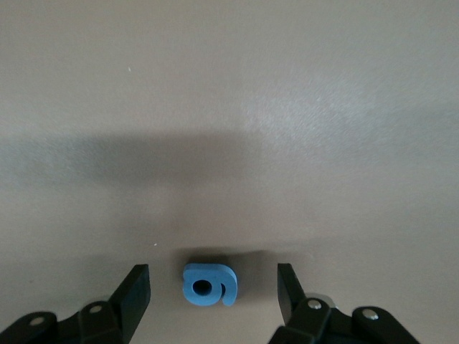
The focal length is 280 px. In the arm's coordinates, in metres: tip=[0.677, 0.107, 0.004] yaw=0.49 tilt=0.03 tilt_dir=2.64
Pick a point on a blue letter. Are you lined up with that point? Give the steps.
Blue letter: at (209, 284)
Spot straight below the gripper: (212, 274)
Error right in the image: about -0.002 m
Error up in the image: about -0.007 m
Image right, in the arm's axes = (cos(yaw), sin(yaw)) = (cos(0.49), sin(0.49)) = (0.882, 0.471)
Image up, in the arm's axes = (-sin(yaw), cos(yaw)) = (-0.471, 0.882)
Move = error right * image right + error up * image up = -0.002 * (0.882, 0.471) + (-0.007) * (-0.471, 0.882) = (0.002, -0.007) m
Goal = tip + move = (0.677, 0.107) + (0.002, -0.007) = (0.679, 0.100) m
Distance to move = sqrt(0.002^2 + (-0.007)^2) = 0.007 m
Lined up (within 0.02 m)? 0.007 < 0.02, so yes
